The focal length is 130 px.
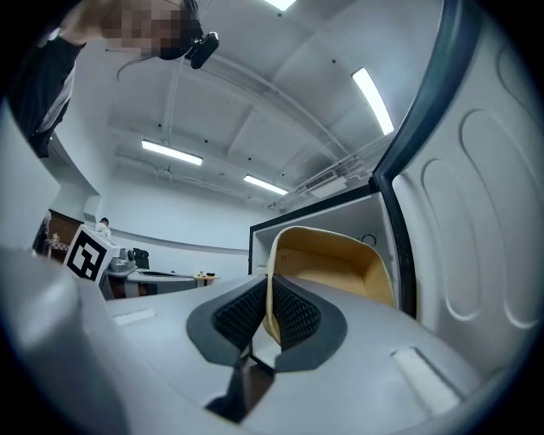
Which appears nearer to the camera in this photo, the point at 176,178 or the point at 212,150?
the point at 212,150

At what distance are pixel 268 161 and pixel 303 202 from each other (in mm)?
1940

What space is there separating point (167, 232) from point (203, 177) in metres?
1.687

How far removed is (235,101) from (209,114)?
0.553m

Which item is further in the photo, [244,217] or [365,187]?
[244,217]

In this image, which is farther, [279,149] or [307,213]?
[279,149]

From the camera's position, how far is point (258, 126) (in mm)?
2199

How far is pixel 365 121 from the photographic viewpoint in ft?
6.399

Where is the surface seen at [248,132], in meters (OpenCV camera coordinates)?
(-0.476, -1.632, 2.323)

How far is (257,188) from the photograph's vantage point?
154.76 inches

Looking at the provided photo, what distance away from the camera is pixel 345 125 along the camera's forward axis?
212.2cm

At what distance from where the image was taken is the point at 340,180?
2.754 meters

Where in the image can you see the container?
[336, 263]

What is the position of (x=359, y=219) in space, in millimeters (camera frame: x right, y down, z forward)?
(212, 14, 275)

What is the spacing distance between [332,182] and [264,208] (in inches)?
97.77

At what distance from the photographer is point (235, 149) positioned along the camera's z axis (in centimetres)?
268.5

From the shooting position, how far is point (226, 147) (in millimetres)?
2597

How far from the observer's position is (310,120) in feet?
6.885
